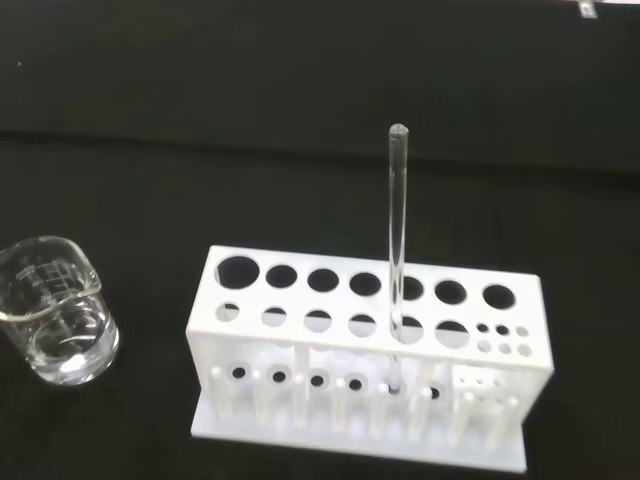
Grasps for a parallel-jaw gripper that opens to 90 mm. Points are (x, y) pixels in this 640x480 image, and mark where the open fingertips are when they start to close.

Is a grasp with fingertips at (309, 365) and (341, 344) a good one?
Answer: No

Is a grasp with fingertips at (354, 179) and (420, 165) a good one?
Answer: Yes

